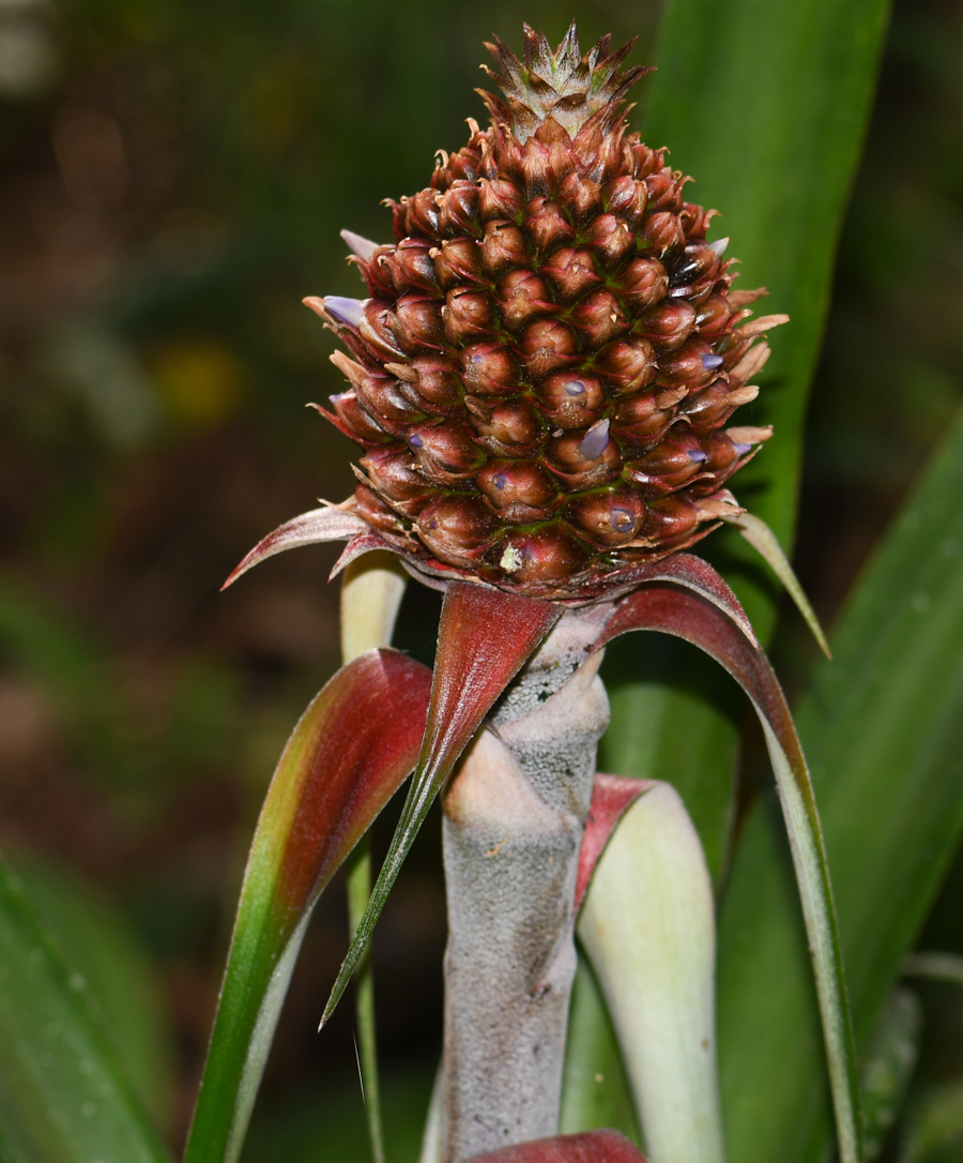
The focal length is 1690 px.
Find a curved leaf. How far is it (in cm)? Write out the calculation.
Pixel: (455, 714)
Edges: (322, 1022), (506, 595)
Size in pixels = sqrt((506 - 322)^2 + (1022 - 595)^2) = 465 px
Physical size: about 7.3 cm
Depth = focal length * physical size / size in pixels = 1690 * 7.3 / 465 = 26.5 cm
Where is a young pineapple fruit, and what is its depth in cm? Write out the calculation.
Pixel: (547, 346)
Edges: (533, 597), (570, 29)
Size in pixels = sqrt((570 - 533)^2 + (597 - 29)^2) = 569 px
Physical size: about 9.4 cm
Depth = focal length * physical size / size in pixels = 1690 * 9.4 / 569 = 27.9 cm
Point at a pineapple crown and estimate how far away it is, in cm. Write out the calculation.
Pixel: (558, 84)
Edges: (476, 91), (651, 70)
Size in pixels = sqrt((651 - 476)^2 + (91 - 70)^2) = 176 px
Physical size: about 3.0 cm
Depth = focal length * physical size / size in pixels = 1690 * 3.0 / 176 = 28.8 cm
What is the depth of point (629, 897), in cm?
30.9
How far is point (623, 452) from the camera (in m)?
0.283
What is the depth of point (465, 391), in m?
0.278
